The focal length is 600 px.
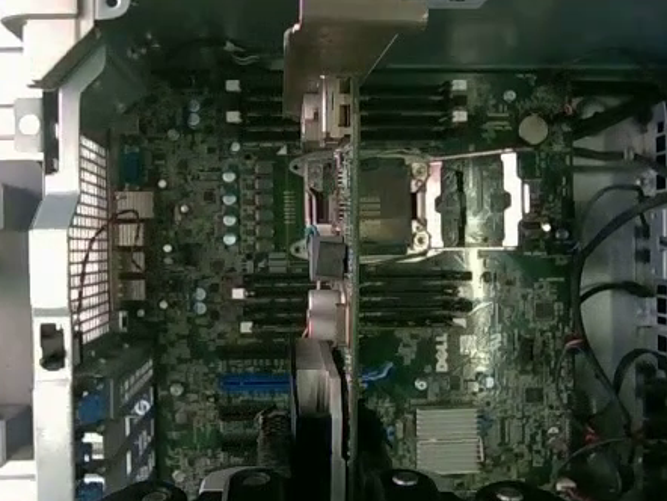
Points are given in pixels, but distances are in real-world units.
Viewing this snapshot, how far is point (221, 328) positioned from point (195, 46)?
0.587 ft

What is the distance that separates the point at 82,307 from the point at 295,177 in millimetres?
163

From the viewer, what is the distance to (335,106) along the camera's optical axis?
0.14m

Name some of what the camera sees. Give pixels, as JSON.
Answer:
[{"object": "gpu", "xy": [331, 338]}]

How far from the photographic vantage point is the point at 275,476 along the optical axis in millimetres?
108

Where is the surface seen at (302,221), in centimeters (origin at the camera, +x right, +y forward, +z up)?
(-2.1, 39.9, 2.0)

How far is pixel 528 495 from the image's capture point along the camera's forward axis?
102 mm

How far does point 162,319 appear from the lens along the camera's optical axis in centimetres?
39.0

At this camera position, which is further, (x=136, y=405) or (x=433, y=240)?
(x=433, y=240)

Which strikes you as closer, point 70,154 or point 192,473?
point 70,154

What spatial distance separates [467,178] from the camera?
0.41 metres

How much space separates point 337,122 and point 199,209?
26.4 cm

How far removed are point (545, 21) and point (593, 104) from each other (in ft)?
0.47

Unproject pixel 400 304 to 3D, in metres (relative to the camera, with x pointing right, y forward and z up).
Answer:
(0.045, 0.404, -0.036)

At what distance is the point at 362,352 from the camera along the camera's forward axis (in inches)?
15.88

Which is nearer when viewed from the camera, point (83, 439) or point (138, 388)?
point (83, 439)

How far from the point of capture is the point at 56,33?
0.24 m

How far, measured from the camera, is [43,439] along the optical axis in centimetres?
23.9
